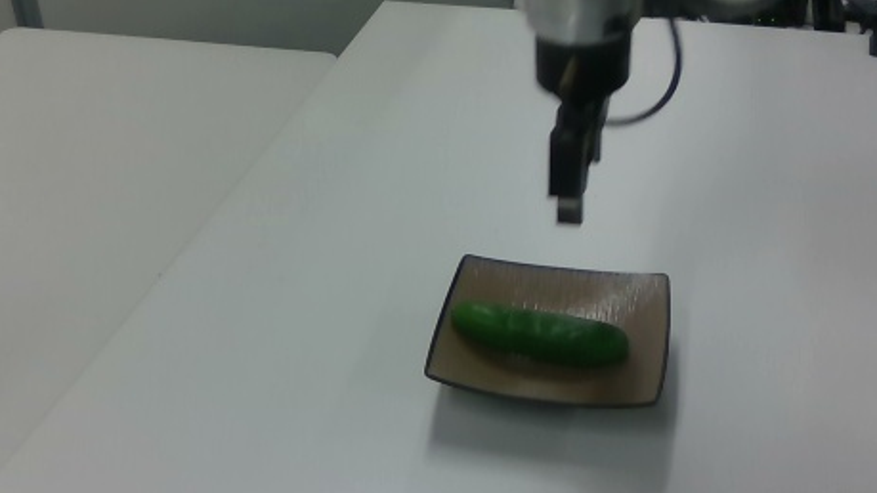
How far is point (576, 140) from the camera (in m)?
0.91
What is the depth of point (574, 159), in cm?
91.8
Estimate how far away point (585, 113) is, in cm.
92.6
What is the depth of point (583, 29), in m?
0.87
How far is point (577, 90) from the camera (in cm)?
91.2
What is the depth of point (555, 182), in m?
0.94
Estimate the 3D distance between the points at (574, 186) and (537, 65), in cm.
10.0
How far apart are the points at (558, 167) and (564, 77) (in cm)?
7.0
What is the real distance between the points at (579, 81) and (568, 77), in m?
0.009
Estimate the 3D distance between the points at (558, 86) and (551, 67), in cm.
1.7
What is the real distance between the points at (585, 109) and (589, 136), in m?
0.03
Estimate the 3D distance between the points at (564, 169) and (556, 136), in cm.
2.8
